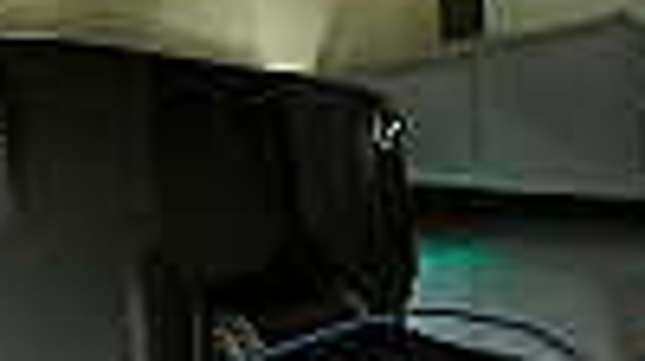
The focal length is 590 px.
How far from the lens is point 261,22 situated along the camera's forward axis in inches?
41.61

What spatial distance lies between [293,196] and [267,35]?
48.3 centimetres

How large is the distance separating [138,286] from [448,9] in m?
1.25

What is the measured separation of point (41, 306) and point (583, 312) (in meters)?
0.69

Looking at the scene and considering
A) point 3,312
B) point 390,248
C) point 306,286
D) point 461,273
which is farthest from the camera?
point 461,273

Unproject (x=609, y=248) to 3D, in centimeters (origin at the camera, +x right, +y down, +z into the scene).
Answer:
(38.6, 9.4, 85.9)

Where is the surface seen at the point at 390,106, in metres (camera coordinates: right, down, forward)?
(0.088, -0.100, 0.818)

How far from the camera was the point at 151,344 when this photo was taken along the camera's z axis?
495mm

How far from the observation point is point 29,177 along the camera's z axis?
1.463 feet

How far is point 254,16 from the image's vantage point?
104.6 cm

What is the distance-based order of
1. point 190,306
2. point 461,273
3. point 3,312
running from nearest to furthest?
1. point 3,312
2. point 190,306
3. point 461,273

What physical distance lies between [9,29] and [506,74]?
0.68m

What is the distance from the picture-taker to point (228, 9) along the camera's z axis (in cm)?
100.2

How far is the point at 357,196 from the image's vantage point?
75.6cm

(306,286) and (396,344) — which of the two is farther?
(306,286)

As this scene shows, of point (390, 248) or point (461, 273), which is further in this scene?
point (461, 273)

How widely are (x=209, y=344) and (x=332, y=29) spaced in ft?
2.79

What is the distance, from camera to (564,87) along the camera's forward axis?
829 millimetres

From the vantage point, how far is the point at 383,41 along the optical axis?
52.67 inches

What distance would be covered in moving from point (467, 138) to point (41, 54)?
2.149ft

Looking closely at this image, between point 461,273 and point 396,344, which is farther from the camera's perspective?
point 461,273

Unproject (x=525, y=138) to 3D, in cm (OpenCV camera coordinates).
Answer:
(28.1, -5.8, 87.7)

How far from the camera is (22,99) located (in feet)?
1.48
